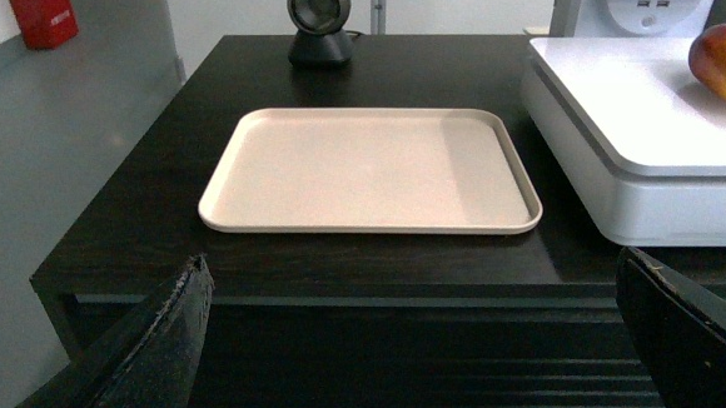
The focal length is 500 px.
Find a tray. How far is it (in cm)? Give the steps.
Pixel: (299, 170)
Endpoints: (215, 171), (523, 171)
Apparent span = 523 - 215 = 308 px
True span ≈ 30.2 cm
Depth = focal length × true span / apparent span = 500 × 30.2 / 308 = 49.0 cm
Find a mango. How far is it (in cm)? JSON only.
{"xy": [722, 51], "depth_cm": 42.6}
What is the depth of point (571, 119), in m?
0.456
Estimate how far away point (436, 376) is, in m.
0.422
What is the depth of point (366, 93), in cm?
67.8
